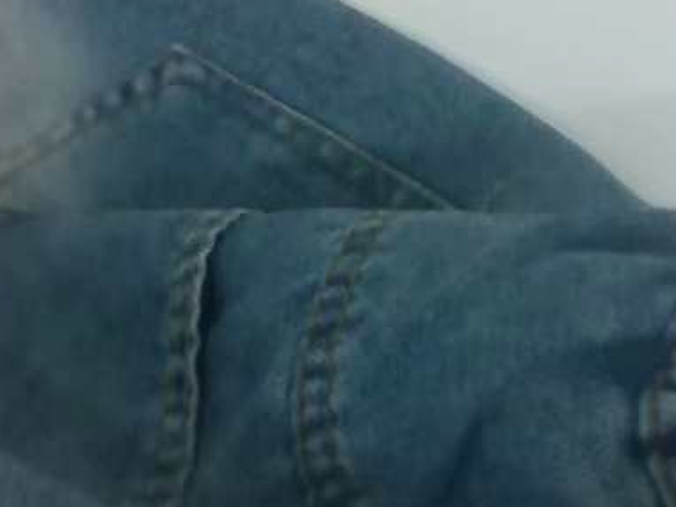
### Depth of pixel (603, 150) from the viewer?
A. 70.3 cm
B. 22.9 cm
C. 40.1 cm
B. 22.9 cm

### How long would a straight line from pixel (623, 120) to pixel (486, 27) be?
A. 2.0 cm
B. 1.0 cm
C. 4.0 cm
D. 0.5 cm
C. 4.0 cm

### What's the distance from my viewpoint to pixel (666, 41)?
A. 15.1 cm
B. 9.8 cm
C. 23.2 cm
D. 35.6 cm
C. 23.2 cm

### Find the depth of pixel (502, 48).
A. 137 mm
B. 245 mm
B. 245 mm

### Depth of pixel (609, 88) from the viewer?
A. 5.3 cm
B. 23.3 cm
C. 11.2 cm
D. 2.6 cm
B. 23.3 cm

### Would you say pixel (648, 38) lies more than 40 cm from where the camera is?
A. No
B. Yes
A. No

